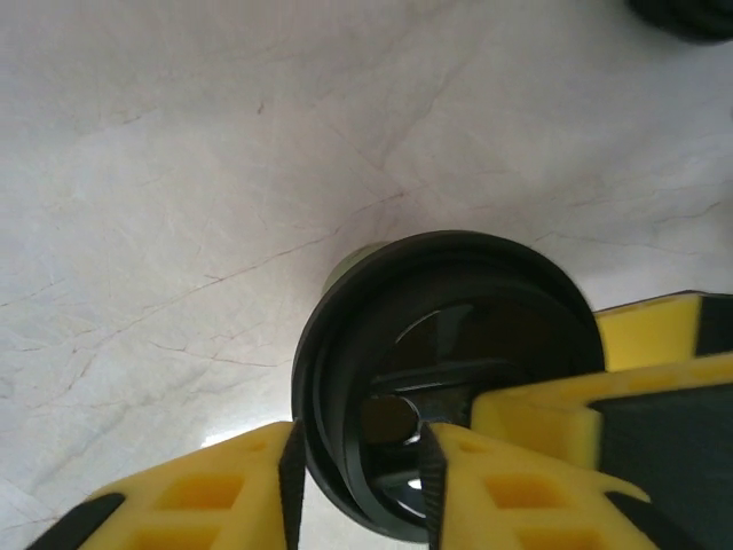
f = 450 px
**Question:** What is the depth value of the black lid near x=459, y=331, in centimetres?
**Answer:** 10.9 cm

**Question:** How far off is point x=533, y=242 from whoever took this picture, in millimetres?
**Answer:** 234 mm

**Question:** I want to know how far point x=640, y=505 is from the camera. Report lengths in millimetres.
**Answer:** 61 mm

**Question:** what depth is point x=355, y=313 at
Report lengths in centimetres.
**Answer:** 11.7 cm

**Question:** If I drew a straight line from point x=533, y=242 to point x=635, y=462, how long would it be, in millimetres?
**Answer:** 172 mm

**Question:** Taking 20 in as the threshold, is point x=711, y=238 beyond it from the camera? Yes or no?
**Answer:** No

